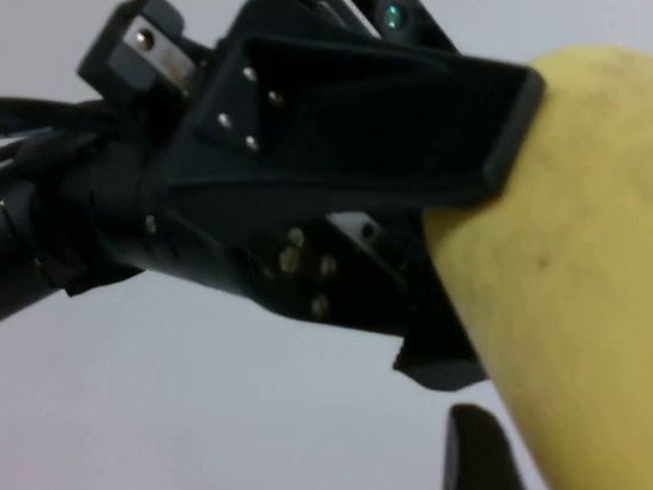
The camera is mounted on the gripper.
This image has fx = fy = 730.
For this image, is the cup seen at (603, 268) less than 5 cm away from the camera?
no
Could you estimate how far point (163, 432) is from the camera in centimeters?
68.6
what is distance of point (217, 174) to the camera
(Unit: centimeters)
16.1
